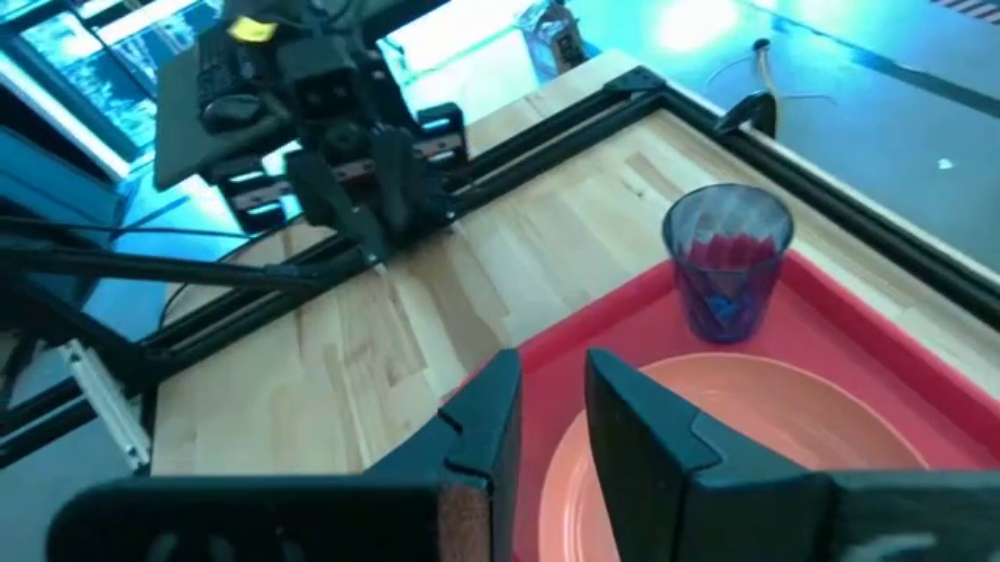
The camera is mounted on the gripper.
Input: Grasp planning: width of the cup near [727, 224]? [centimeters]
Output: 8.2cm
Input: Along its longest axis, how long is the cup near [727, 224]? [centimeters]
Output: 12.4cm
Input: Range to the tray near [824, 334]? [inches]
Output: 16.3in
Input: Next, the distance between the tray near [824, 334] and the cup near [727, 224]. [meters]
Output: 0.124m
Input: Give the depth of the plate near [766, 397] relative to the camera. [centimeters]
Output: 38.4cm
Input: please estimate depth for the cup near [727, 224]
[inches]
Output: 15.9in
